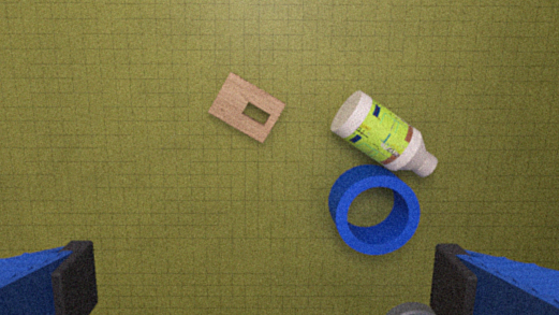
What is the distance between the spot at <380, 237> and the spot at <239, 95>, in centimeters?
26 cm
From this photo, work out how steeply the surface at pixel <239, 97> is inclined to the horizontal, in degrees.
0 deg
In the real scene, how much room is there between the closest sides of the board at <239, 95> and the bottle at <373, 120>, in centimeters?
6 cm
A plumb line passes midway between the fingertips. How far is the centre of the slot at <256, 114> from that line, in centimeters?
1 cm
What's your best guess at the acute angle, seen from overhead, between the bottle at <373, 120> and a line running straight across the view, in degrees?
34 deg
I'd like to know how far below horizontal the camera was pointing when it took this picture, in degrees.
75 deg
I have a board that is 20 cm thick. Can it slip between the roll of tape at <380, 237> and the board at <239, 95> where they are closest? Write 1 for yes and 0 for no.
0
